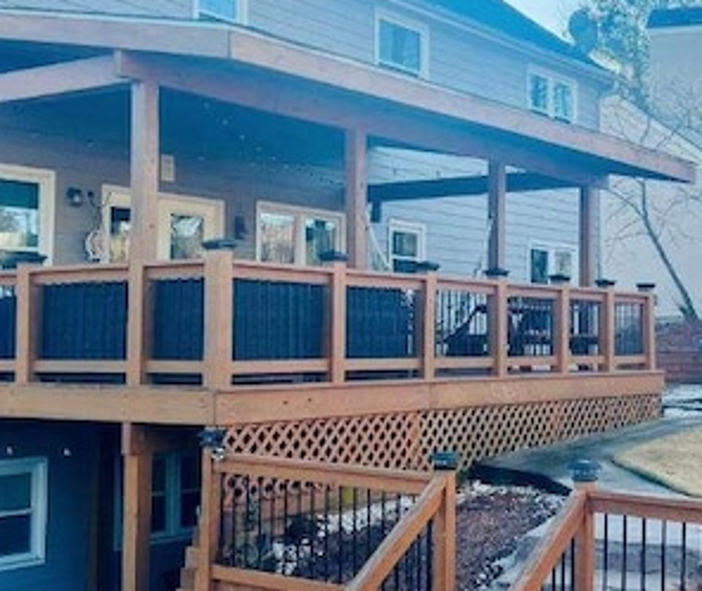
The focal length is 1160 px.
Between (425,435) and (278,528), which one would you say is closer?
(278,528)

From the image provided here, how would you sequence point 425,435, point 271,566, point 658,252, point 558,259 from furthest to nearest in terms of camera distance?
point 658,252, point 558,259, point 425,435, point 271,566

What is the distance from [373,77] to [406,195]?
561 centimetres

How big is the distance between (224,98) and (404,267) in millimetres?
7090

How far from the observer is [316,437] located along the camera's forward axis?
8.86 m

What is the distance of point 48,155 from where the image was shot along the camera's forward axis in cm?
1162

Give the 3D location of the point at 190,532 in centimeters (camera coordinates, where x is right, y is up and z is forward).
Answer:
(-177, -261, 1296)

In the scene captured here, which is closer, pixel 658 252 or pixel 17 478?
pixel 17 478

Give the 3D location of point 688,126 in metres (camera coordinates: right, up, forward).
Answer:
(7.88, 3.93, 26.73)

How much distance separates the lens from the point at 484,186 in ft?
47.2

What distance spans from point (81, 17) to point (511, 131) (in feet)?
14.8

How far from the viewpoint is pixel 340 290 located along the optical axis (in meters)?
8.92

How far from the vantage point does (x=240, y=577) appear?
7.61 m

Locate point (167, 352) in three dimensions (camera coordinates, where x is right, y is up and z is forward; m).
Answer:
(-1.30, -0.40, 8.27)

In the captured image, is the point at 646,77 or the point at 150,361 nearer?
the point at 150,361

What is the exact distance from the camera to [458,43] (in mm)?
17889

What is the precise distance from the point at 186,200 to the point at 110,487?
3.20 m

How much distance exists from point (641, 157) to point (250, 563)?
293 inches

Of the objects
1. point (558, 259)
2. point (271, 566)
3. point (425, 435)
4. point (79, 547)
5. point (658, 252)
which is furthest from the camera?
point (658, 252)

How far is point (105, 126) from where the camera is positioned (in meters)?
12.1

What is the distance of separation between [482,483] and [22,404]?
3.91 meters

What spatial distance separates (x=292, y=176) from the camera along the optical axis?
14.5 meters

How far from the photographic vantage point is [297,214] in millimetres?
14596
